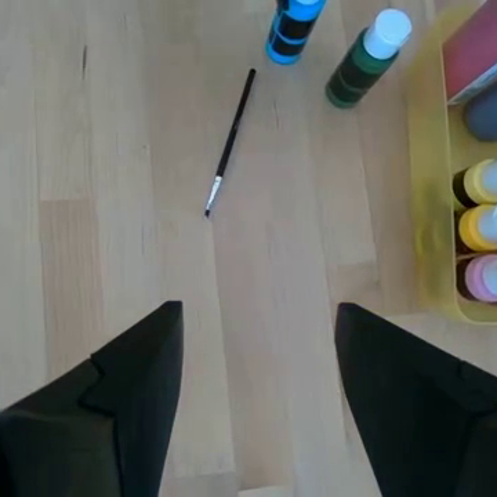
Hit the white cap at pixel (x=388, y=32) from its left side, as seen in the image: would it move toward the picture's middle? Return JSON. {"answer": "no"}
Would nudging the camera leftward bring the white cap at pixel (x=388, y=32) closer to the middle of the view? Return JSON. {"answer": "no"}
